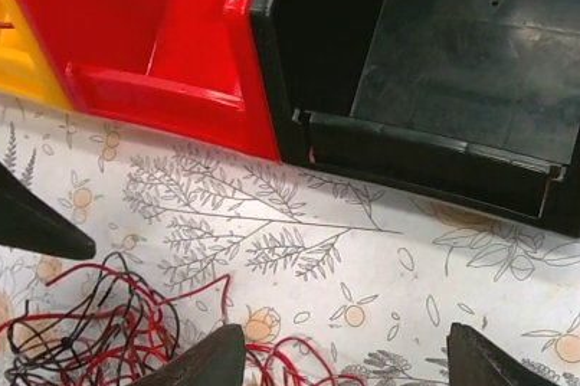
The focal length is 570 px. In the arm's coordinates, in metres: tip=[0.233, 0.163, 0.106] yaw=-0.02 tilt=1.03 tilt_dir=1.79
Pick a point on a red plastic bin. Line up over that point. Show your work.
Red plastic bin: at (134, 0)
Spot straight below the gripper: (431, 335)
Error right in the picture ≈ -0.138 m
Error up in the picture ≈ 0.162 m
Picture right, in the arm's axes = (cos(yaw), sin(yaw)) = (cos(-0.02), sin(-0.02)) = (1.000, -0.020)
Picture up, in the arm's axes = (-sin(yaw), cos(yaw)) = (0.020, 1.000)
Move = error right · picture right + error up · picture up = -0.138 · (1.000, -0.020) + 0.162 · (0.020, 1.000) = (-0.135, 0.165) m
Goal = tip + move = (0.233, 0.163) + (-0.135, 0.165) = (0.098, 0.328) m
Length of the move = √((-0.135)² + 0.165²) = 0.213 m
Already lined up (within 0.02 m)? 0.213 ≥ 0.02, so no
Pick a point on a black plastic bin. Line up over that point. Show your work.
Black plastic bin: at (456, 58)
Spot straight below the gripper: (431, 335)
Error right in the picture ≈ 0.014 m
Error up in the picture ≈ 0.115 m
Picture right, in the arm's axes = (cos(yaw), sin(yaw)) = (cos(-0.02), sin(-0.02)) = (1.000, -0.020)
Picture up, in the arm's axes = (-sin(yaw), cos(yaw)) = (0.020, 1.000)
Move = error right · picture right + error up · picture up = 0.014 · (1.000, -0.020) + 0.115 · (0.020, 1.000) = (0.016, 0.115) m
Goal = tip + move = (0.233, 0.163) + (0.016, 0.115) = (0.249, 0.278) m
Length of the move = √(0.016² + 0.115²) = 0.116 m
Already lined up (within 0.02 m)? 0.116 ≥ 0.02, so no
